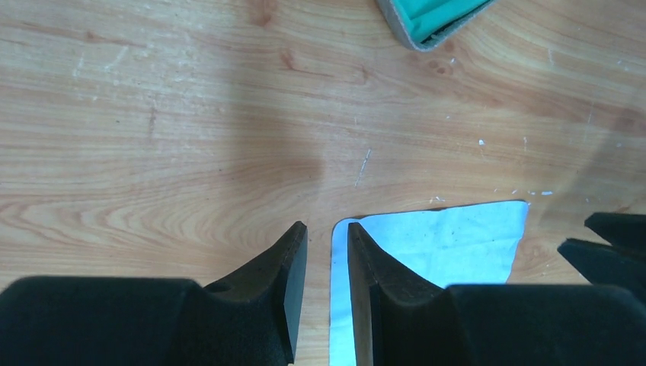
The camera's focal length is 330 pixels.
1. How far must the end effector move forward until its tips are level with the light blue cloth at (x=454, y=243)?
I'd say 0.030 m.
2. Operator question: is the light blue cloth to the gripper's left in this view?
No.
